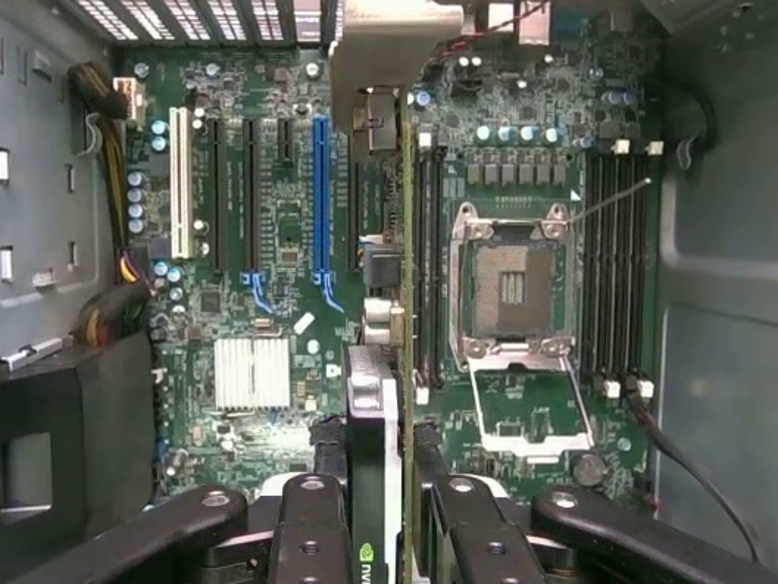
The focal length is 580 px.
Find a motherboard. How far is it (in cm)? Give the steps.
Location: (269, 231)
Edges: (133, 247), (655, 258)
Span in the image = sqrt((655 - 133)**2 + (258 - 247)**2) = 522 px
Physical span ~ 31.5 cm
Distance = focal length * physical span / span in the image = 580 * 31.5 / 522 = 35.0 cm
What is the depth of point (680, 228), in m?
0.34
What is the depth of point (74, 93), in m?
0.29
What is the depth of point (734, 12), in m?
0.27
